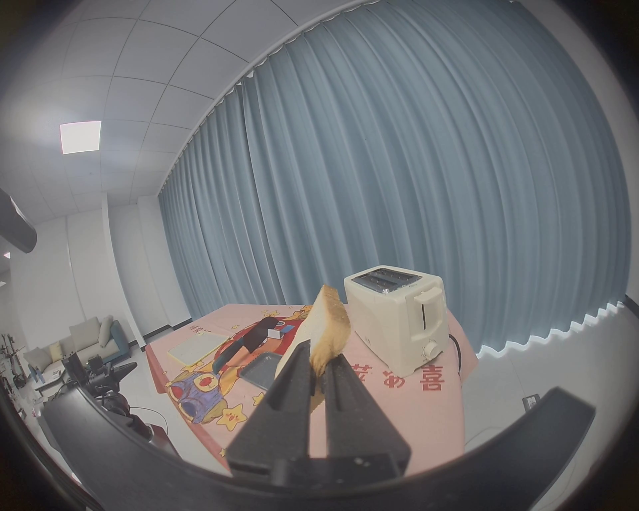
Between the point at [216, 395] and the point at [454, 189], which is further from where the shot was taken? The point at [454, 189] sits farther back.
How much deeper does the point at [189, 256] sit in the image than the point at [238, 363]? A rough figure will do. I'd say 1943 mm.
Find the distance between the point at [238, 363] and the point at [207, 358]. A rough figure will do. Somewhere around 145 mm.
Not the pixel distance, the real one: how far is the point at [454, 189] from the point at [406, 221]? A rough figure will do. Somewhere around 332 mm.
